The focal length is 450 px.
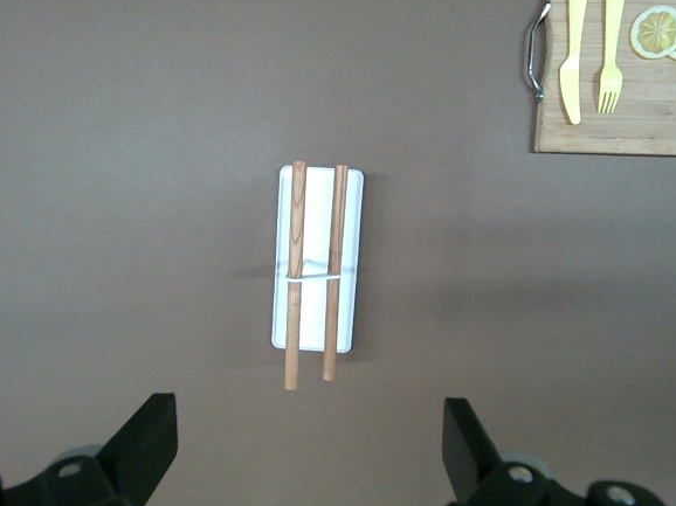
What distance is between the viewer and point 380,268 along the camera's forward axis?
1.963ft

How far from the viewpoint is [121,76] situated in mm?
570

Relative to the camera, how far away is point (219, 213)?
1.938 feet

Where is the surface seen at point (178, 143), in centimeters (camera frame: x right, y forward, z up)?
(-20.5, 58.0, 14.1)

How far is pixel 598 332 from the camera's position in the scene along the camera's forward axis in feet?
1.986

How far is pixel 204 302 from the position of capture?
0.607 metres

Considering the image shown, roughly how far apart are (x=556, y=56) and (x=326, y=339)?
44.2 cm

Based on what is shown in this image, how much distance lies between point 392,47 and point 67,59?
410 mm

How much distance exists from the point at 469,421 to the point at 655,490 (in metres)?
0.707

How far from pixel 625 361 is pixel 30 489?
69.1cm

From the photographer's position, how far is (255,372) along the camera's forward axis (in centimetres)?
61.9

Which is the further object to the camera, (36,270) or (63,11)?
(36,270)

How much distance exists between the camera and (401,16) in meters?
0.556

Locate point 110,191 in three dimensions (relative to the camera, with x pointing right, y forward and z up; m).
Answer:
(-0.297, 0.589, 0.081)

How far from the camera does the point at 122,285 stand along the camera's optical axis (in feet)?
1.986

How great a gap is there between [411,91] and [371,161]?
100mm

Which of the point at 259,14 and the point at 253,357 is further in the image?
the point at 253,357

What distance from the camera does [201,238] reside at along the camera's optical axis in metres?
0.596

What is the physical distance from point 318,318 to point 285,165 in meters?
0.199

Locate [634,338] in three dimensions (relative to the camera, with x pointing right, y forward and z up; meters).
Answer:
(0.400, 0.606, -0.115)

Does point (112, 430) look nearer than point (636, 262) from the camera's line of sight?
No
